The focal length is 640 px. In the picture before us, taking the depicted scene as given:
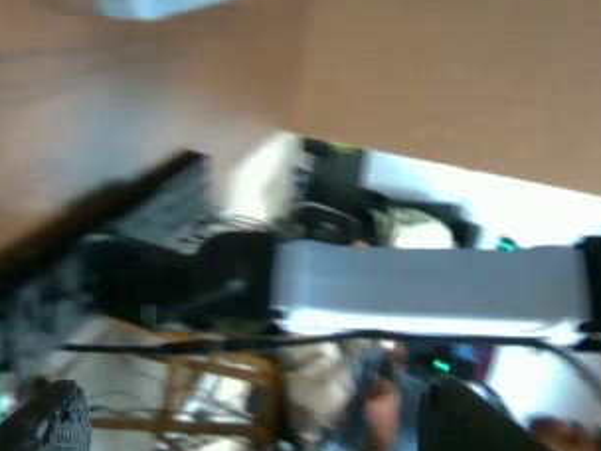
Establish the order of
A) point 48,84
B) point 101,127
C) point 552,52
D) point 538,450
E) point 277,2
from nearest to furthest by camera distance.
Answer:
1. point 538,450
2. point 48,84
3. point 101,127
4. point 277,2
5. point 552,52

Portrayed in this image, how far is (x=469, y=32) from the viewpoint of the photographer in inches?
33.78

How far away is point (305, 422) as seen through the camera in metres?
1.987

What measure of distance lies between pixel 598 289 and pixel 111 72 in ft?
1.204

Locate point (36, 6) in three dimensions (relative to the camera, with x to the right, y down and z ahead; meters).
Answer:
(-0.164, -0.136, 0.380)

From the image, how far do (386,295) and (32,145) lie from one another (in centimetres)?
25.3

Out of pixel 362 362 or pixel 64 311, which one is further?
pixel 362 362

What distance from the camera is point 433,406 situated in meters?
0.094

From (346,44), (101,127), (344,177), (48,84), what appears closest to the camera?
(48,84)

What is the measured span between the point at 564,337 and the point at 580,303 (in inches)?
0.89

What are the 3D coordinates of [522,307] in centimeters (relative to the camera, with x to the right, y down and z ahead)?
(13.8, 5.0, 41.5)

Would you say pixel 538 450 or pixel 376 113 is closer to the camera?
pixel 538 450

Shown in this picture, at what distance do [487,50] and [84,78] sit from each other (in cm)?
59.2

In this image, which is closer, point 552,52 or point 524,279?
point 524,279

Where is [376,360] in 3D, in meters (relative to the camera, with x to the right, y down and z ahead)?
(0.224, 0.404, 1.987)

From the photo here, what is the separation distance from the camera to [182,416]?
233.5 cm

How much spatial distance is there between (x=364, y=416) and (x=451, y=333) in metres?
1.554

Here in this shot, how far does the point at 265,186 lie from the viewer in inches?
143.63

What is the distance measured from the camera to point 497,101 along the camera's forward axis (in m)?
0.884

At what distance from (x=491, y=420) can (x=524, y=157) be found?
87.9 centimetres

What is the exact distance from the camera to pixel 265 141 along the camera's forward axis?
2.864 ft

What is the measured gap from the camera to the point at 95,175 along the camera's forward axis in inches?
19.49

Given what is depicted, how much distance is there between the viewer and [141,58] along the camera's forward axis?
51.3 centimetres
